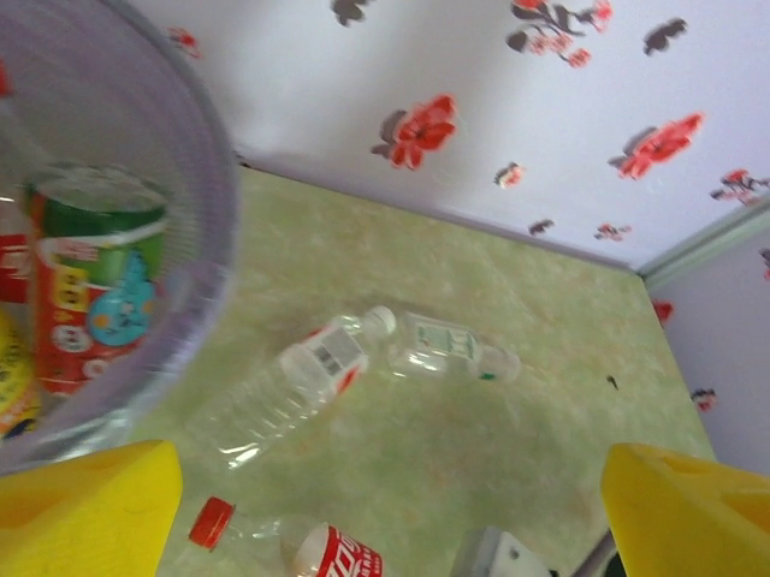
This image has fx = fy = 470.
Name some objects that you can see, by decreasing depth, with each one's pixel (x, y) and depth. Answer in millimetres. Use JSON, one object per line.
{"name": "clear plastic bottle", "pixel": [420, 345], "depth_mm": 485}
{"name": "clear plastic bottle", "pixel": [240, 424], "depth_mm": 383}
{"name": "yellow container", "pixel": [19, 397], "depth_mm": 263}
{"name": "clear plastic bottle", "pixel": [15, 262], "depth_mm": 257}
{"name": "mesh basket", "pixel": [94, 82], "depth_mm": 231}
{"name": "green and red can", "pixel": [98, 233], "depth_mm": 218}
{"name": "yellow container", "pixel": [110, 512], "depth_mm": 74}
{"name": "yellow container", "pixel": [670, 513], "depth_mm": 74}

